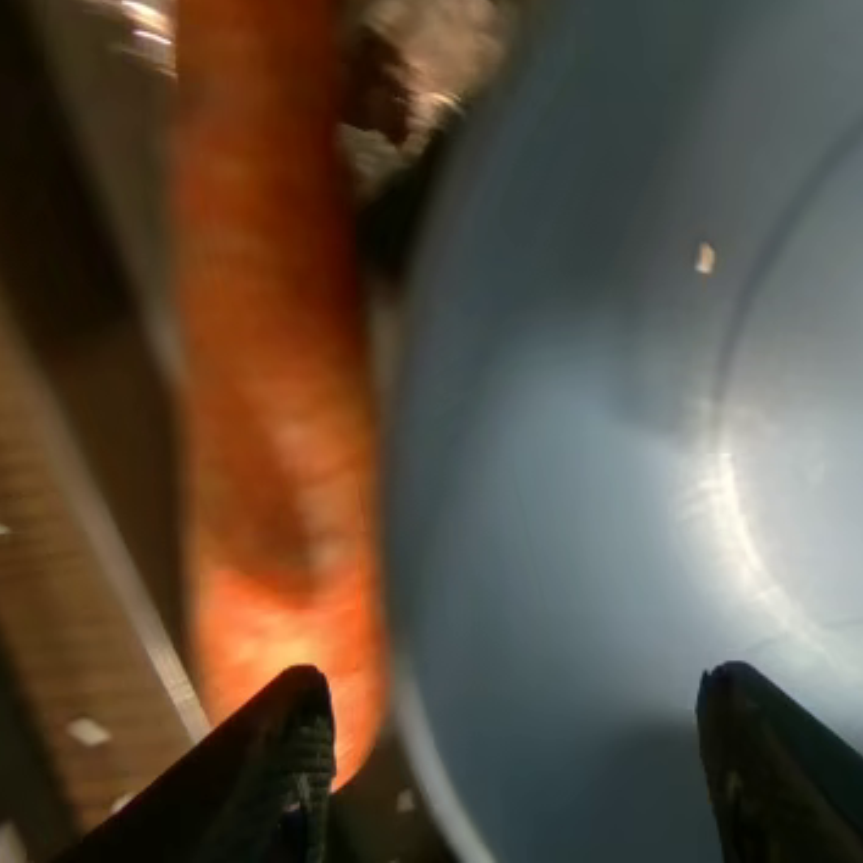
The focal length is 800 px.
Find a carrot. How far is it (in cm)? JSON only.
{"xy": [281, 415], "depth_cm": 9.4}
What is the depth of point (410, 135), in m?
0.10
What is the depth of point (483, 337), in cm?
11.4
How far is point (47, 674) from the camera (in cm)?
14.4
